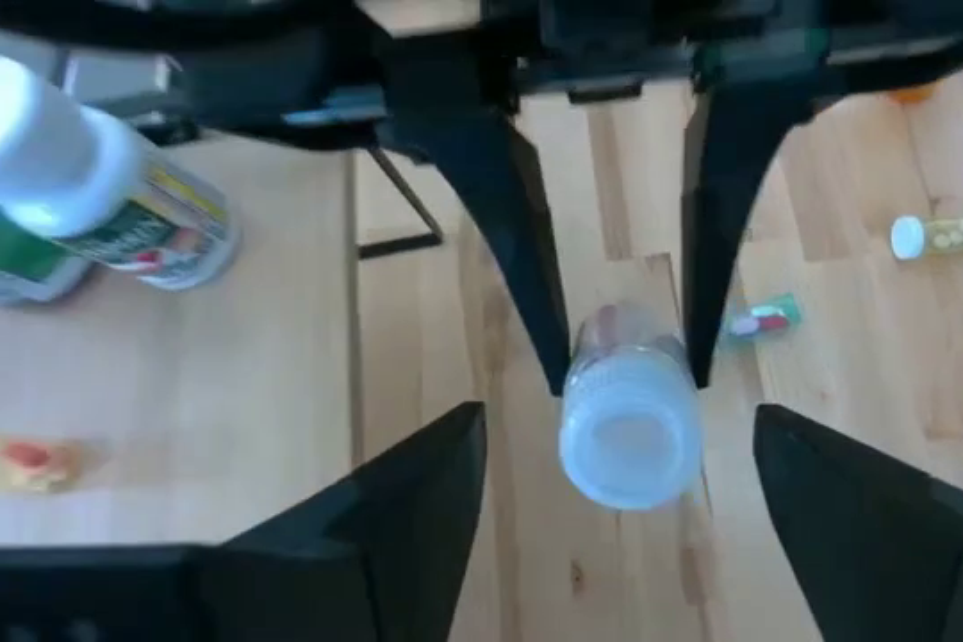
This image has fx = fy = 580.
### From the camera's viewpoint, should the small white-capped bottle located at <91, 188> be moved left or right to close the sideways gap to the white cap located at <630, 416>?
right

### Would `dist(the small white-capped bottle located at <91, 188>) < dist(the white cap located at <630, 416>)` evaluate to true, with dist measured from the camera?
no

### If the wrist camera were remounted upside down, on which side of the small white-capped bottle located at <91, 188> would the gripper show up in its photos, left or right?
left

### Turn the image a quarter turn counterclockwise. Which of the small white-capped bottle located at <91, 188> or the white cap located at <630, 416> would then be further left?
the small white-capped bottle

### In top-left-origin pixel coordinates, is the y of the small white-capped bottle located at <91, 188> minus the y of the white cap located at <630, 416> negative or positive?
negative

